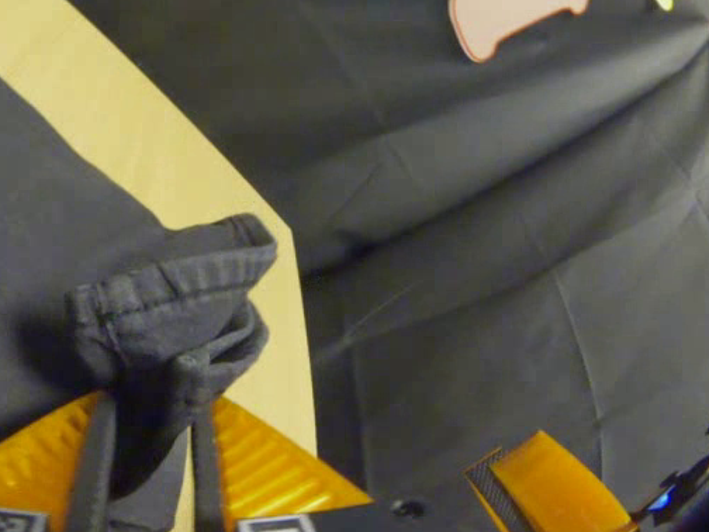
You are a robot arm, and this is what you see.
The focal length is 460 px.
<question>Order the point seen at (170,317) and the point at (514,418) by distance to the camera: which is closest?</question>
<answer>It's the point seen at (170,317).</answer>
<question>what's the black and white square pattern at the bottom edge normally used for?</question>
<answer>helping a camera track position</answer>
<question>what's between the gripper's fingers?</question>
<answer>a bunched-up piece of dark cloth</answer>
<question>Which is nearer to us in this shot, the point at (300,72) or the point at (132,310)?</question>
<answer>It looks like the point at (132,310) is nearer.</answer>
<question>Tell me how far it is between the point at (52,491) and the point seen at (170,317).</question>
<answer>About 6.3 centimeters, straight-line.</answer>
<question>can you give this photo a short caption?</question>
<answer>a wrist camera view of dark fabric bunched up over a pale wooden surface.</answer>
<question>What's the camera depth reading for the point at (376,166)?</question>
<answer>84.1 centimeters, roughly.</answer>
